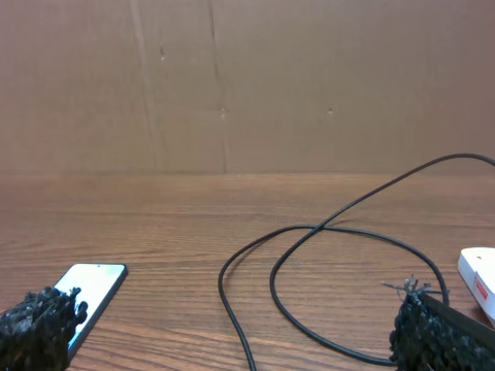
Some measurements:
**Question:** L/R offset to the phone from the tips? No need to be exact.
**Answer:** 6 inches to the left

